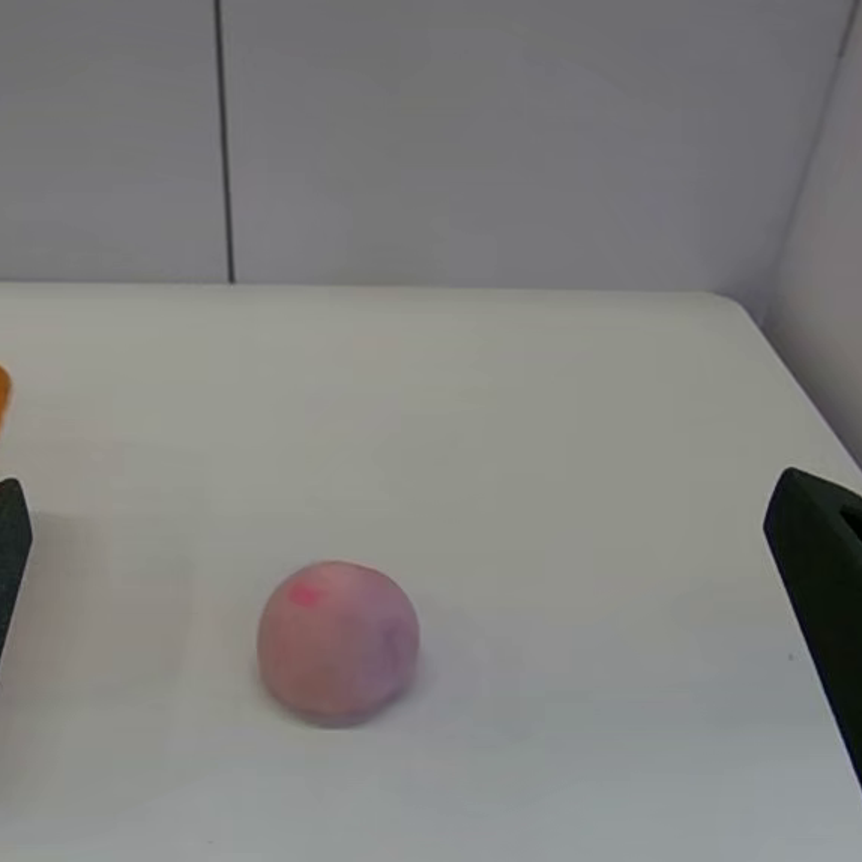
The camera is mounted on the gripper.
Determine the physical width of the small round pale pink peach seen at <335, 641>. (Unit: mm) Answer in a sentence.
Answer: A grasp on the small round pale pink peach seen at <335, 641> requires a jaw opening of about 58 millimeters.
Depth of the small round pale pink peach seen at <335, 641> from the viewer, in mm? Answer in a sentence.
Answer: Looking through the camera, the small round pale pink peach seen at <335, 641> is about 329 millimeters away.
